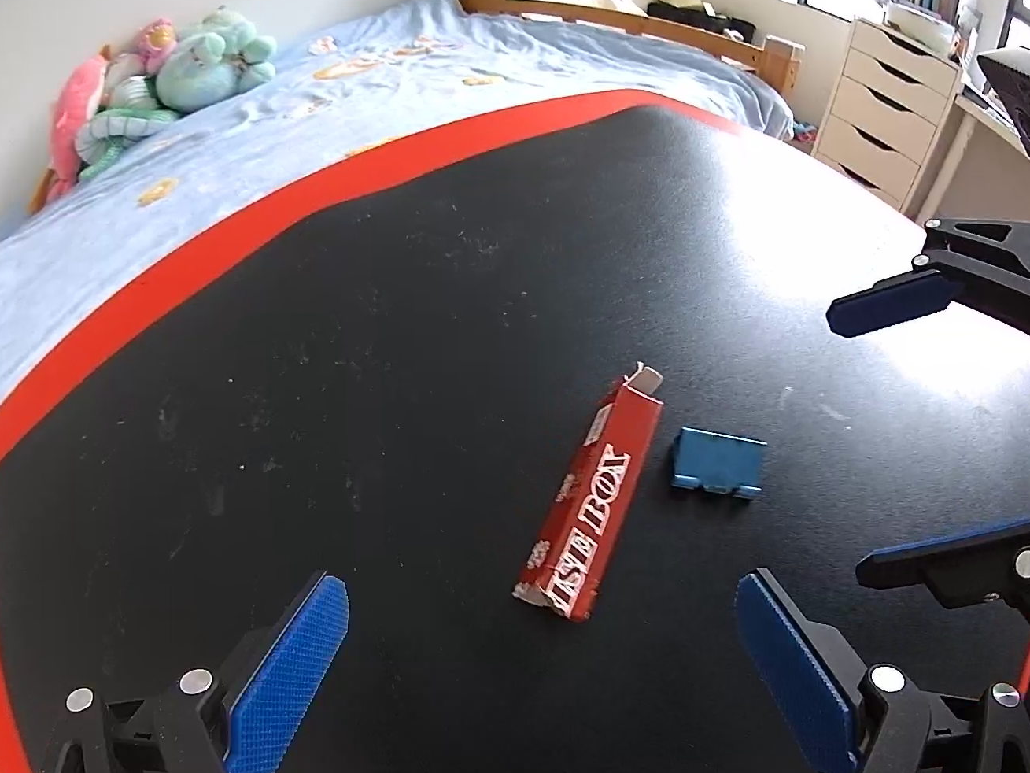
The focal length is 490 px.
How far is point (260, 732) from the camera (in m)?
0.062
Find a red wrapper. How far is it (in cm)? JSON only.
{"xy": [582, 525], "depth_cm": 13.8}
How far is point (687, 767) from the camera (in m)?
0.114
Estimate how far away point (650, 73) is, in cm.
62.8
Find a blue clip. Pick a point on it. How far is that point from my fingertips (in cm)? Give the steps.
Where the fingertips would meet: pixel (541, 572), depth ≈ 13.1 cm
Blue clip: pixel (709, 461), depth ≈ 16.0 cm
Forward = object depth - fingertip depth = 16.0 - 13.1 = 2.9 cm
Right of the fingertips ≈ 5.8 cm
Down from the fingertips ≈ -3.0 cm
Total distance = √(forward² + right² + down²) = √(2.9² + 5.8² + (-3.0)²) = 7.1 cm
